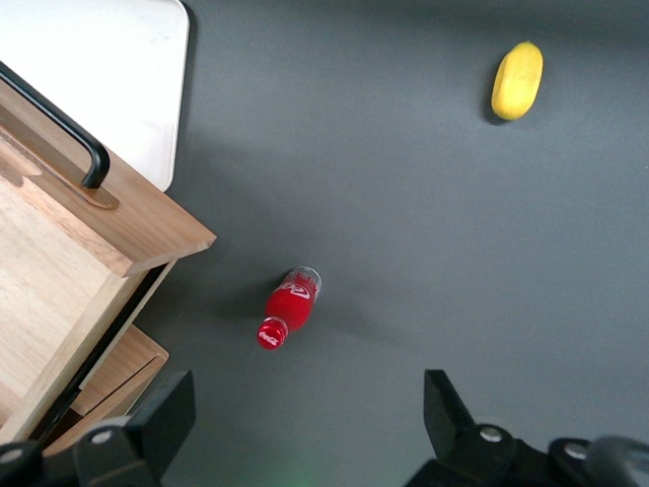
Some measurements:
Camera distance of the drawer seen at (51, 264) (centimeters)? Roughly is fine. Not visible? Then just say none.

37 cm.

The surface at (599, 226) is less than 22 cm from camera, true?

No.

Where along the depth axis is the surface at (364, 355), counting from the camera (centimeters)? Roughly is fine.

59 cm.

